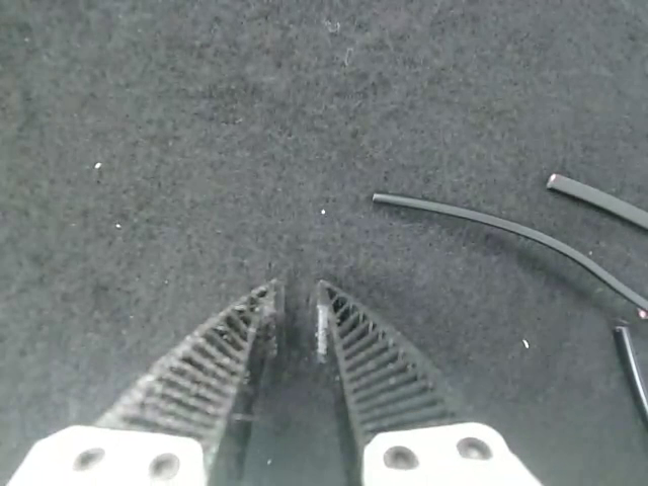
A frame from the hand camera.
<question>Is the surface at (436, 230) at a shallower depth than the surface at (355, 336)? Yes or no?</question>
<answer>no</answer>
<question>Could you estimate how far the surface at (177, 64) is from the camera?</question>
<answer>134 mm</answer>
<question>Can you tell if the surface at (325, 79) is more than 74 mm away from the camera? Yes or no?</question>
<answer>yes</answer>
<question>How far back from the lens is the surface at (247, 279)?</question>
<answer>134 mm</answer>
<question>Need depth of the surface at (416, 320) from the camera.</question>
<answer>140 mm</answer>
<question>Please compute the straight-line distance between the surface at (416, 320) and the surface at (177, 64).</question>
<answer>104 mm</answer>
